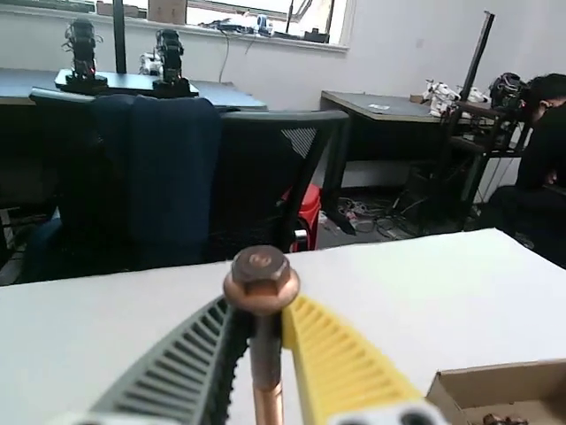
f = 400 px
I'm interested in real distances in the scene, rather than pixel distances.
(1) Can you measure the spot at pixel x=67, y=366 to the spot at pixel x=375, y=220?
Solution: 219.4 centimeters
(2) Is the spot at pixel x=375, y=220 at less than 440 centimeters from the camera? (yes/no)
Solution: Yes
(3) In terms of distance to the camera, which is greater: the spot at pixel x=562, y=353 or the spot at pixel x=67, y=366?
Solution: The spot at pixel x=562, y=353
